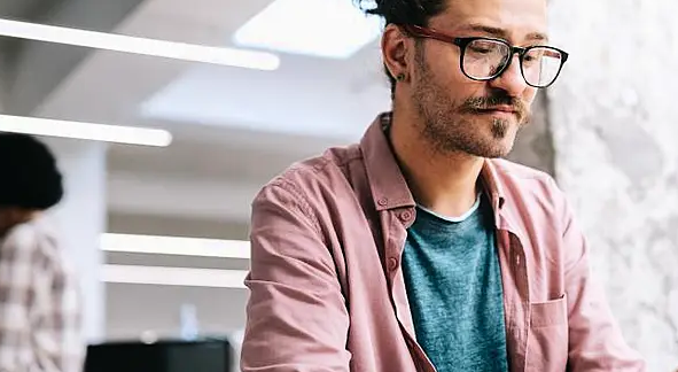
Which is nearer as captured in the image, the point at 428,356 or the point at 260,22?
the point at 428,356

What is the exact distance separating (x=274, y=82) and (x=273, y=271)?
6899 mm

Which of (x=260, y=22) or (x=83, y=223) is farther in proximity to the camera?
(x=83, y=223)

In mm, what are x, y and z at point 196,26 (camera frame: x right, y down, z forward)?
(-726, -810, 5692)

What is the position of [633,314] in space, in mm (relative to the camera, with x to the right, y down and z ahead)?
(533, 232, 2035)

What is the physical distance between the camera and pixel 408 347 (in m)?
1.28

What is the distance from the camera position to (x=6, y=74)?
7.58 metres

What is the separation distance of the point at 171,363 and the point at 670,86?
2.22 m

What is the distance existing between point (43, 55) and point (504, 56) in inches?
234

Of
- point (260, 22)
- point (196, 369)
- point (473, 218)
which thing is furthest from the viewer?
point (260, 22)

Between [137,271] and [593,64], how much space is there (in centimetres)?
1246

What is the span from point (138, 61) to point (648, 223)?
14.3ft

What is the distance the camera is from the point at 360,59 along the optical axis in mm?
7399

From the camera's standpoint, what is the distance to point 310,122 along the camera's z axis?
8238 mm

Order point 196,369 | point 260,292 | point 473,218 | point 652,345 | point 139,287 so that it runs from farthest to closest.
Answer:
point 139,287 → point 196,369 → point 652,345 → point 473,218 → point 260,292

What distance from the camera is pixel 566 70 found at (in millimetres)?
2076

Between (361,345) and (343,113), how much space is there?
723 centimetres

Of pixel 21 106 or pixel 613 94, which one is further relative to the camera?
pixel 21 106

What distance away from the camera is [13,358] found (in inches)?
95.5

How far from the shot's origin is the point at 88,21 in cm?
611

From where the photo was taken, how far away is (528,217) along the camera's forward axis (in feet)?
4.72

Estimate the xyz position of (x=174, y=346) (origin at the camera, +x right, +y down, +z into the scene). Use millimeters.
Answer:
(-572, 558, 3879)

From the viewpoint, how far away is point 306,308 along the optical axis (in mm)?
1175
